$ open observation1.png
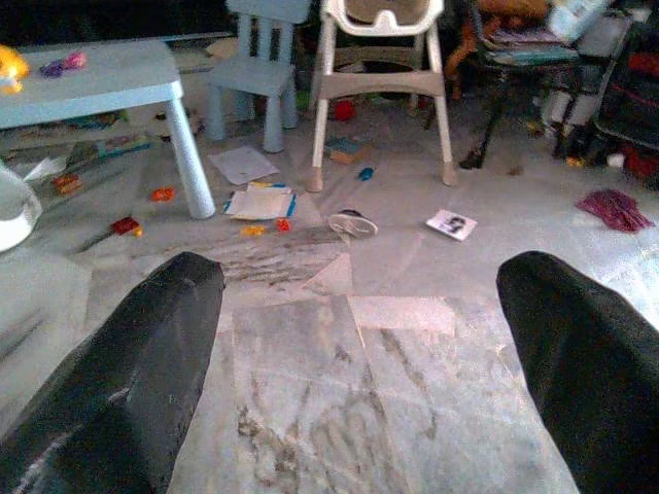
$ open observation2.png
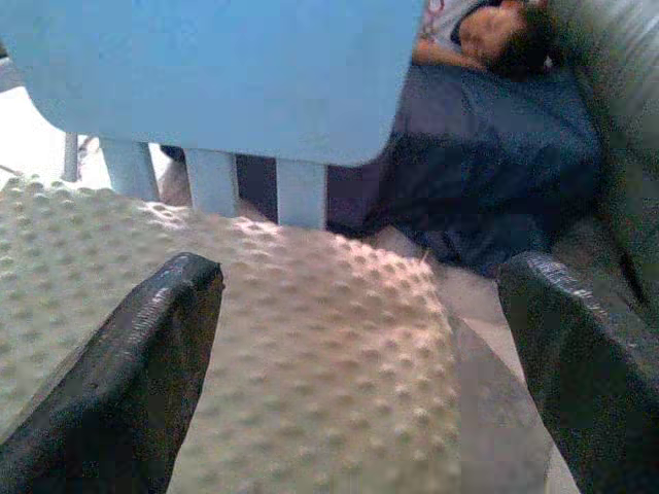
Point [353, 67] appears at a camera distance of 30.3 centimeters.
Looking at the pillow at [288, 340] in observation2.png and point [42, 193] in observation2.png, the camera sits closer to the pillow at [288, 340] in observation2.png.
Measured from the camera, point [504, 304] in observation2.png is 10.2 centimeters away.
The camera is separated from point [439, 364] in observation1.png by 94.9 centimeters.
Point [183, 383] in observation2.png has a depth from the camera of 7.9 centimeters.
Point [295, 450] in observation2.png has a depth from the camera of 24.4 centimeters.
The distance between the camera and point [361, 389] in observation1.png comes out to 90.0 centimeters.
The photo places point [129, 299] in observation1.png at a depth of 7.7 centimeters.
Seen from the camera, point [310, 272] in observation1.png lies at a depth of 116.7 centimeters.
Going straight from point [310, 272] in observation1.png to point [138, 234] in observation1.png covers 56.2 centimeters.
